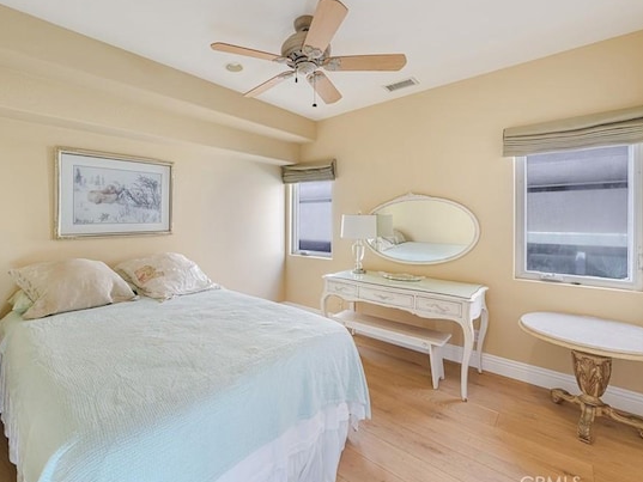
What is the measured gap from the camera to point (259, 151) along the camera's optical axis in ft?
12.2

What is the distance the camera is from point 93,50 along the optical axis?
2.08 m

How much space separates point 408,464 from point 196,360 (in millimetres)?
1316

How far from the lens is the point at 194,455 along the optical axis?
3.62 ft

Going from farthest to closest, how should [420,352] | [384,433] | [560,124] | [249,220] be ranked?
[249,220]
[420,352]
[560,124]
[384,433]

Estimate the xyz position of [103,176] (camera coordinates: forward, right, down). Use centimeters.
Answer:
(267, -190, -56)

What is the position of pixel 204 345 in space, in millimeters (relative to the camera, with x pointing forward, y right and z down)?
(1636, -613, 540)

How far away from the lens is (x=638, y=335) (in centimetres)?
213

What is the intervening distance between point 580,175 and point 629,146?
303 millimetres

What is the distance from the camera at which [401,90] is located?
318cm

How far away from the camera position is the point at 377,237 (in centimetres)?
323

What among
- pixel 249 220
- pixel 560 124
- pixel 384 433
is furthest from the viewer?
pixel 249 220

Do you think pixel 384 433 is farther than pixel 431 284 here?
No

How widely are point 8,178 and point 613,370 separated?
4546 millimetres

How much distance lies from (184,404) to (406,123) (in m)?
3.13

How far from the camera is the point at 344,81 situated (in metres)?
2.93

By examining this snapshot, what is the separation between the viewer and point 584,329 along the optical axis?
87.7 inches

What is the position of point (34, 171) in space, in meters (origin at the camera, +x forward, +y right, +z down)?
(2.29, -2.20, -0.53)

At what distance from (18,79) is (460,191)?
138 inches

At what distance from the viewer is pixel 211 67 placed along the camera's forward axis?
2.52 metres

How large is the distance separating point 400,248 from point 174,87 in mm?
2593

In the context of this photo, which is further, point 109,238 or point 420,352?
point 420,352

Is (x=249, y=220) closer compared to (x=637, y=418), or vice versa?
(x=637, y=418)
